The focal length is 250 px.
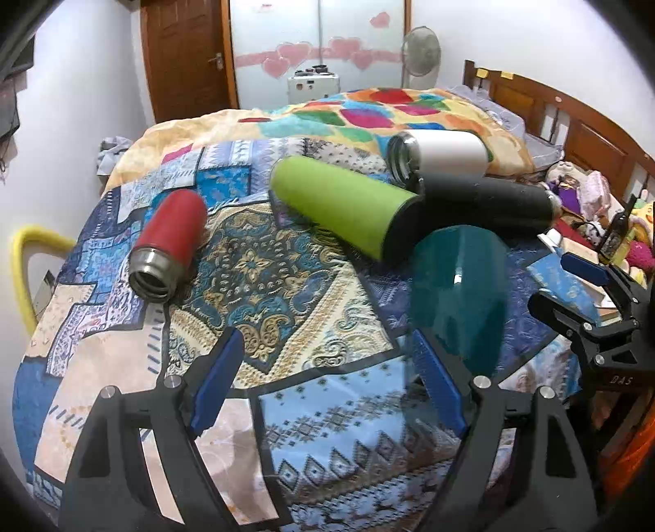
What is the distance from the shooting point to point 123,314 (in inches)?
7.18

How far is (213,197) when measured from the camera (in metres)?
0.442

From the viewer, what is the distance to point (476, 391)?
2.49 inches

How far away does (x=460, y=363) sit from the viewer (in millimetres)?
80

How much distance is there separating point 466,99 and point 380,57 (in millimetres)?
1171

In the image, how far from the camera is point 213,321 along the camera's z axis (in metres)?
0.177

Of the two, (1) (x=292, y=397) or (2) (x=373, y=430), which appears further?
(1) (x=292, y=397)

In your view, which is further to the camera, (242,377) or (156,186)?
(156,186)

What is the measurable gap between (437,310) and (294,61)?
2.166 m

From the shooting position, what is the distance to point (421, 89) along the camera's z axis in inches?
65.32

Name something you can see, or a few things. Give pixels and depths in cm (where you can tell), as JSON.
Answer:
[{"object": "yellow tube", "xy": [18, 264]}, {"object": "colourful blanket", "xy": [368, 110], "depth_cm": 75.1}, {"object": "wooden headboard", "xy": [573, 122]}]

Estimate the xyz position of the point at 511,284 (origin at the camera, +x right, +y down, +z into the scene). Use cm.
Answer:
(17.7, 2.0, 19.6)

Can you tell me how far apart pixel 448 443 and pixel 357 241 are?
166mm

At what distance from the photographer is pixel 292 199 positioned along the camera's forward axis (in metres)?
0.255

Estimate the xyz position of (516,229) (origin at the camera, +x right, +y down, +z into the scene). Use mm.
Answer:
(216, -39, 229)

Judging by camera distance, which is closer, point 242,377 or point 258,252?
point 242,377

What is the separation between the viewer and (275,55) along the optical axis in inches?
56.58

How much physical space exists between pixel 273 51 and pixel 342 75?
2.006 feet
